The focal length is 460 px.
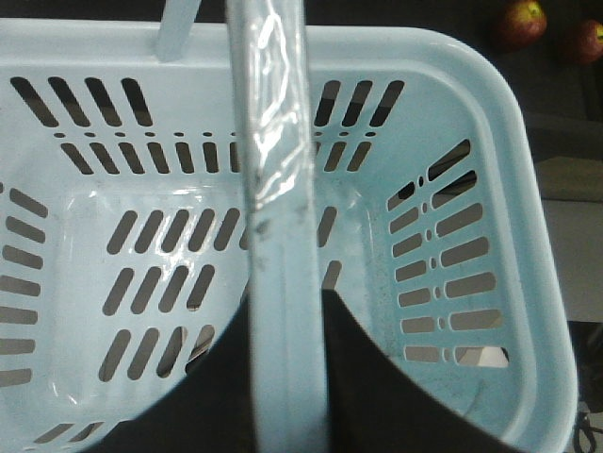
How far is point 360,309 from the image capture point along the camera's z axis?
0.327m

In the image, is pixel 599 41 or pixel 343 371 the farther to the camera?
pixel 599 41

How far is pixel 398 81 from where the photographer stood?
0.761ft

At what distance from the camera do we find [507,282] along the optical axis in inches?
7.94

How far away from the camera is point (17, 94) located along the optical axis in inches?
8.95

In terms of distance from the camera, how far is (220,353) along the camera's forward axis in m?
0.082

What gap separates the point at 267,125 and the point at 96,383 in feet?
0.887

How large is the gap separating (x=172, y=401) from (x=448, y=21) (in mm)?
798

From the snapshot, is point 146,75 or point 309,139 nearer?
point 309,139

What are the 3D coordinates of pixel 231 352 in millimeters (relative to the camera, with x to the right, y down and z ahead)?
(-10, 26, 82)

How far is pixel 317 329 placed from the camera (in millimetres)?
82

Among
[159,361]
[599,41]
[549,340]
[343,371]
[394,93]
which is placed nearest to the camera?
[343,371]

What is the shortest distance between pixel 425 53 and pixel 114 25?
13.9cm

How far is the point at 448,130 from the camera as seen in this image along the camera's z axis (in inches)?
9.29

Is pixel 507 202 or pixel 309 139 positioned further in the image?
pixel 507 202

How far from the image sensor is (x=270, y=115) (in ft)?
0.289

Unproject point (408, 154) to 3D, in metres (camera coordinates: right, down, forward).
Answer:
(0.071, -0.031, 0.277)

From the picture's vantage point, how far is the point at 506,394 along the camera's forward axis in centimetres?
19.4

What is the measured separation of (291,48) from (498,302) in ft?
0.546

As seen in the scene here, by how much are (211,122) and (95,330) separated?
0.160 m

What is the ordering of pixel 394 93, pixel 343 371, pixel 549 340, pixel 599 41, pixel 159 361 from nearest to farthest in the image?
1. pixel 343 371
2. pixel 549 340
3. pixel 394 93
4. pixel 159 361
5. pixel 599 41

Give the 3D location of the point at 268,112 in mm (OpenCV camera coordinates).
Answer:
(-4, -18, 88)

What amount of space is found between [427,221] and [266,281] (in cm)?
20.2
